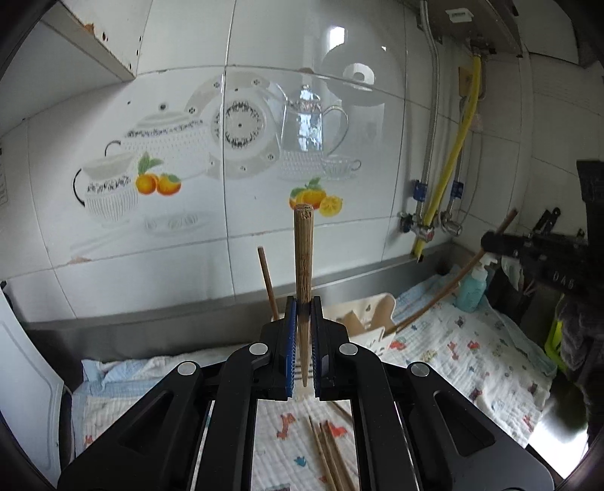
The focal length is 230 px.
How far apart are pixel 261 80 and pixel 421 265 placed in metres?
0.56

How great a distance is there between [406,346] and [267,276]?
339mm

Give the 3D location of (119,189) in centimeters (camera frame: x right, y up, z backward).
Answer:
(-24.6, 7.3, -23.1)

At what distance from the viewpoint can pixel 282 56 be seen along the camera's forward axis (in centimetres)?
24.8

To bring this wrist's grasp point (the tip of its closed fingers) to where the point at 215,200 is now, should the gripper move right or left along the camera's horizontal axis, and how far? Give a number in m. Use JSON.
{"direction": "left", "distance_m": 0.124}

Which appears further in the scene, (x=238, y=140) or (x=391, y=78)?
(x=391, y=78)

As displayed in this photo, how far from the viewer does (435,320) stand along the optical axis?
48.0 centimetres

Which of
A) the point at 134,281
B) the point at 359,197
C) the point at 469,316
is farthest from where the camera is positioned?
the point at 469,316

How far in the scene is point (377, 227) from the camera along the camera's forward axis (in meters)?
0.47

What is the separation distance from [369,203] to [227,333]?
0.36m

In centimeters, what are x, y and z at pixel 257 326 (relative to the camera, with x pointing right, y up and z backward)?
(-8.6, -15.0, -39.9)

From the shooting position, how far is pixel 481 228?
1.759 feet

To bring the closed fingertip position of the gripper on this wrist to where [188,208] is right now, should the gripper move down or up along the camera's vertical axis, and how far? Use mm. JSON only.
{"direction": "up", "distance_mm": 84}

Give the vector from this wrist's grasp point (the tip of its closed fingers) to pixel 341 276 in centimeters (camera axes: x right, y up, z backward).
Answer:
(7.4, -3.0, -32.5)

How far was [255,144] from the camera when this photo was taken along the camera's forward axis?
29.4cm

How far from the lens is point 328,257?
43.9 cm

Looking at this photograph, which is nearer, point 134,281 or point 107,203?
point 107,203

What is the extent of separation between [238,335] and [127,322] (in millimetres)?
204

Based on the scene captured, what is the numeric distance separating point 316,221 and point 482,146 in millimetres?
550

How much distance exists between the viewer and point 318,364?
0.241ft

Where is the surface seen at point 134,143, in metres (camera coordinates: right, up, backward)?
(-0.217, 0.128, -0.218)

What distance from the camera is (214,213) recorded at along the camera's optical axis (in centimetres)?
31.1

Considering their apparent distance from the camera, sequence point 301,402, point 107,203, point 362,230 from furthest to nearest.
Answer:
point 362,230 > point 301,402 > point 107,203

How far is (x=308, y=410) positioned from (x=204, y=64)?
0.52m

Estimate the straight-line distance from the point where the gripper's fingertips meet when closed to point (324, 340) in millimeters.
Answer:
47

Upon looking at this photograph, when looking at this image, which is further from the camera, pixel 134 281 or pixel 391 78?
pixel 391 78

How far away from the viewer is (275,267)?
15.61 inches
